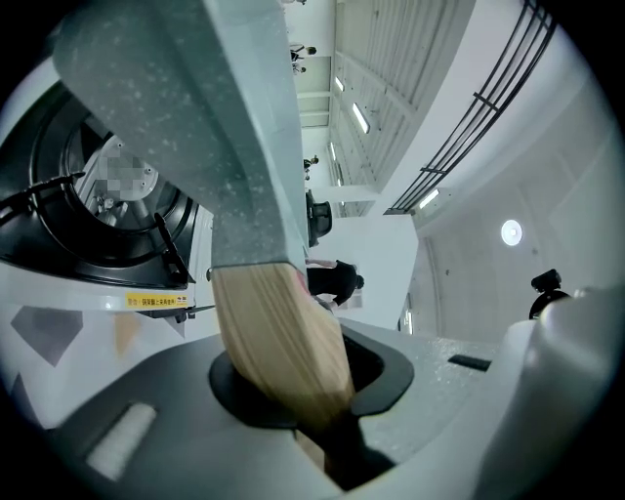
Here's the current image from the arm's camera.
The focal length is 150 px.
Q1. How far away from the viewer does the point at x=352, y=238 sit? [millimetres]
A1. Maybe 3242 millimetres.

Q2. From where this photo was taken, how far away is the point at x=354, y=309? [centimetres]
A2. Its depth is about 286.0 centimetres.

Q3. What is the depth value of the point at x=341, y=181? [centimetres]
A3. It's 512.6 centimetres away.

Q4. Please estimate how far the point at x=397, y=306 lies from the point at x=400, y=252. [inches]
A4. I get 48.2 inches.

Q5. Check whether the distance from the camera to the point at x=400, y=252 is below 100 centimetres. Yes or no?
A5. no

